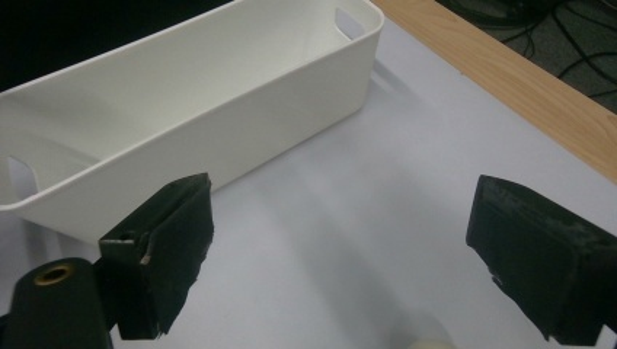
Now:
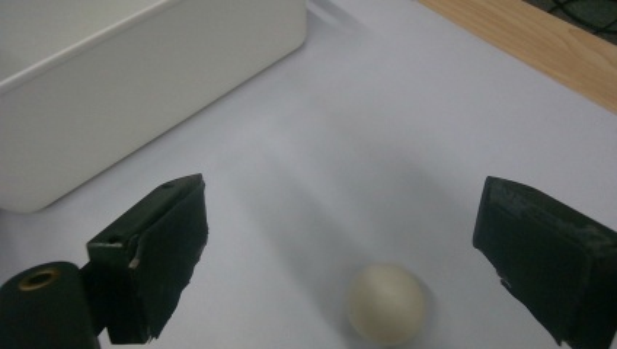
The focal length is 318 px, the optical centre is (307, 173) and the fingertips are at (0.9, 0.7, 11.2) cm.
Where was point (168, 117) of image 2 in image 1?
[239, 169]
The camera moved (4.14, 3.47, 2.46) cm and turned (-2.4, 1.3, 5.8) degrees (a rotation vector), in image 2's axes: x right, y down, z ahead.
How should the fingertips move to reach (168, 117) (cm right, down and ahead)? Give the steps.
Same point in image 1: (239, 169)
Lens distortion: small
Without the rotation = (239, 169) rotated by (2.4, -1.3, -5.8) degrees = (231, 163)
Shift in x = 231 - 168 = 63 px
Pixels from centre = 231 - 307 = -76 px
Depth = (focal length × move right - pixels from centre × move ahead) / shift = (318 × 4.14 - (-76) × 2.46) / 63 = (1316.52 - (-186.96)) / 63 = 1503.48 / 63 = 23.9 cm
Right of the camera = (x - centre x) × depth / focal length = (168 - 307) × 23.9 / 318 = -10.4 cm
Down from the camera = (y - centre y) × depth / focal length = (117 - 173) × 23.9 / 318 = -4.2 cm
Offset = (right, down, depth) - fingertips = (-10.4, -4.2, 23.9) - (0.9, 0.7, 11.2) = (-11.3, -4.9, 12.7) cm
Between the fingers? no
